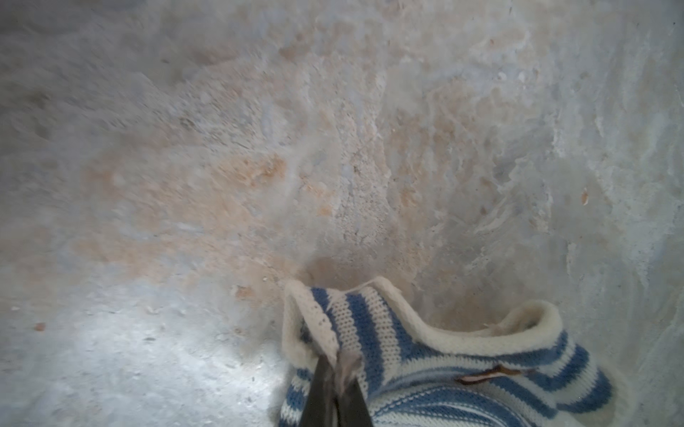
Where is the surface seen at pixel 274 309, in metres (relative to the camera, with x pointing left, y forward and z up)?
(0.029, 0.129, -0.040)

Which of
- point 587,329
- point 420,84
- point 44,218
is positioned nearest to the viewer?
point 44,218

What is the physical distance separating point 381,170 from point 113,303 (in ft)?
0.492

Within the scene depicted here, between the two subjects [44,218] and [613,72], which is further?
[613,72]

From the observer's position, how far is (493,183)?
157 millimetres

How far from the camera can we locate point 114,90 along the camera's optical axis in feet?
0.369

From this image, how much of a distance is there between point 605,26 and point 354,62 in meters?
0.195

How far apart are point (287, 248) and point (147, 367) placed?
8.5 cm

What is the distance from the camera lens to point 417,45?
0.474 ft

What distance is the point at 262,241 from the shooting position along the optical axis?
0.418 feet

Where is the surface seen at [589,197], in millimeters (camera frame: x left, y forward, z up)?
(-190, 175, 22)

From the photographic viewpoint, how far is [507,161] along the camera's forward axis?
0.160 metres

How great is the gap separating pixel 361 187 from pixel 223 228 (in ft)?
0.255

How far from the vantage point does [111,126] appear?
0.112 metres

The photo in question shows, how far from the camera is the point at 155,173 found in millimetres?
116

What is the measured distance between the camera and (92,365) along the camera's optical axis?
112 mm
